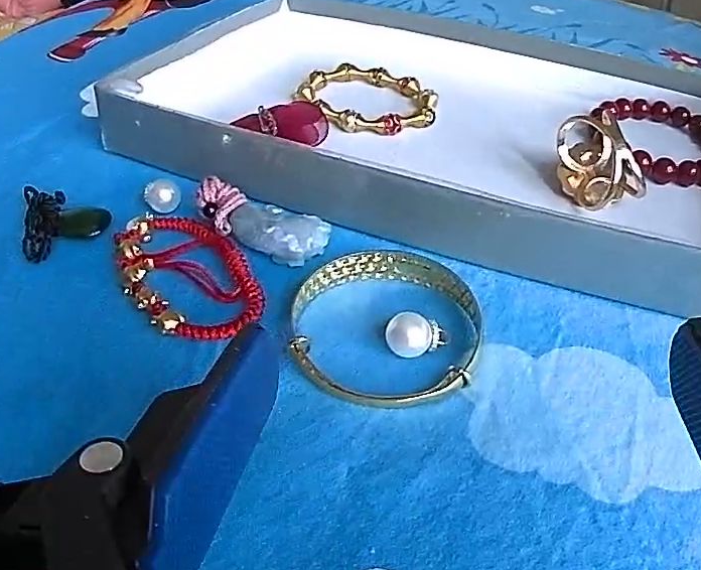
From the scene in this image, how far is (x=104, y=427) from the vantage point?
0.545 feet

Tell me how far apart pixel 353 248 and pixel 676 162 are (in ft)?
0.547

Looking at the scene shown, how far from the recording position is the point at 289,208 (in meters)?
0.240

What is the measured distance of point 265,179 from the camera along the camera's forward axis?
0.236 metres

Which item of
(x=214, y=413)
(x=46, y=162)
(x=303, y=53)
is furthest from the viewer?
(x=303, y=53)

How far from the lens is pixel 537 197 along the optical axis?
0.247m

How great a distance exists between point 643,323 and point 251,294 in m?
0.131

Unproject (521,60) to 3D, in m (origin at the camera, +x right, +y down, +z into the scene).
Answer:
(0.094, -0.125, 0.323)

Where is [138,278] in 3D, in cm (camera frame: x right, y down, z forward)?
(-7.3, 0.0, 20.6)

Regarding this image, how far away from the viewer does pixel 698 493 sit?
144 mm

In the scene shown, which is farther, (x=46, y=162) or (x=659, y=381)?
(x=46, y=162)

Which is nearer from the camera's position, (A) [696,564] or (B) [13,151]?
(A) [696,564]

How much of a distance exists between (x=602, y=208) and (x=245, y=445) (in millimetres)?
191

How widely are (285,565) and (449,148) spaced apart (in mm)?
198

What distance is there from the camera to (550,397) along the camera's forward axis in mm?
174

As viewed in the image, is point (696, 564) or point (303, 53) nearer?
point (696, 564)

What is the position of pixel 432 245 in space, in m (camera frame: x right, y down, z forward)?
(0.029, -0.014, 0.220)

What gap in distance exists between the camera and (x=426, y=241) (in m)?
0.220

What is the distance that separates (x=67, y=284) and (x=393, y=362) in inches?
4.69

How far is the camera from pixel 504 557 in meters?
0.138

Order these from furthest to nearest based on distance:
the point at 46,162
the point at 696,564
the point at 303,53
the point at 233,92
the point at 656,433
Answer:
the point at 303,53, the point at 233,92, the point at 46,162, the point at 656,433, the point at 696,564

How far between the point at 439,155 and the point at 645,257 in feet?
0.378

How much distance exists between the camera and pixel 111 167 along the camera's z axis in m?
0.266
